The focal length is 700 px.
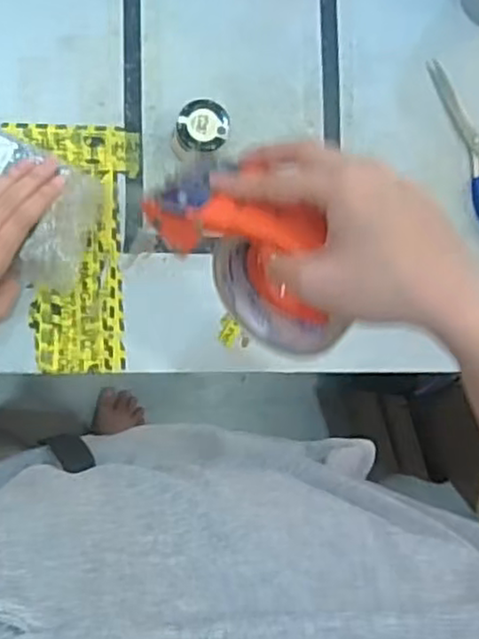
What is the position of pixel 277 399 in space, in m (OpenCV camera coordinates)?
(0.067, 0.157, 1.363)

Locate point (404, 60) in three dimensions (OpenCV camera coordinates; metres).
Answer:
(0.145, -0.234, 0.683)

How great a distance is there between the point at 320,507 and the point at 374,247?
128mm

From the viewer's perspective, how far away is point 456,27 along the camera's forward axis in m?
0.693

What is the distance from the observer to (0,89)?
1.925 feet

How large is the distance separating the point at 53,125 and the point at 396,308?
0.372m

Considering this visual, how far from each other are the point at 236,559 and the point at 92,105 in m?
0.464

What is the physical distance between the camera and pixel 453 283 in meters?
0.343

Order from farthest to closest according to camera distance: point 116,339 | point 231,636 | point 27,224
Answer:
1. point 116,339
2. point 27,224
3. point 231,636

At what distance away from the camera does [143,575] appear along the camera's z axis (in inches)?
9.50

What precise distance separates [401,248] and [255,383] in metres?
1.025

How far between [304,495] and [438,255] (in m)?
0.127

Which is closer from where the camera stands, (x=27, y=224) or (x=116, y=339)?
(x=27, y=224)

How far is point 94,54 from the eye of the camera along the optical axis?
609mm

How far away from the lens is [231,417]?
4.429ft

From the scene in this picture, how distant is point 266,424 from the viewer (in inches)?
53.48

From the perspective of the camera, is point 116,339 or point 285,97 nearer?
point 116,339

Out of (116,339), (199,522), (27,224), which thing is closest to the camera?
(199,522)

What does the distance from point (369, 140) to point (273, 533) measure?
47.6cm

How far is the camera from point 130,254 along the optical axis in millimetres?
598

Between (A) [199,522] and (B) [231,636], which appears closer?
(B) [231,636]

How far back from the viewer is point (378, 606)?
0.239 meters

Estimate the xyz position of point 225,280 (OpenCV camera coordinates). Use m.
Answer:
(-0.011, -0.023, 0.443)
